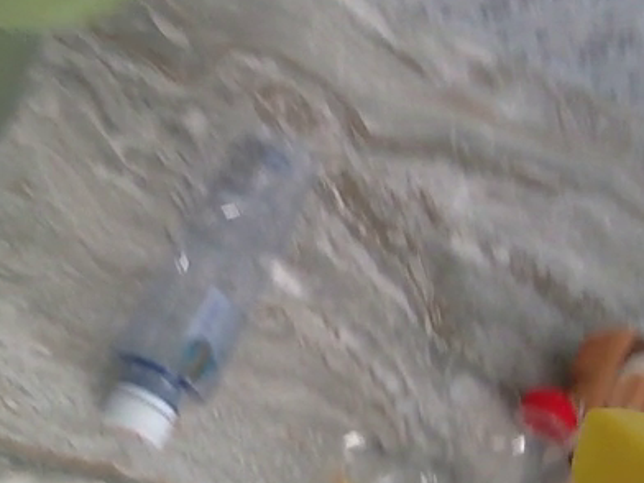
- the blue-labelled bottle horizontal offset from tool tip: left by 3.8 cm
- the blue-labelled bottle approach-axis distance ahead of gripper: 22.5 cm
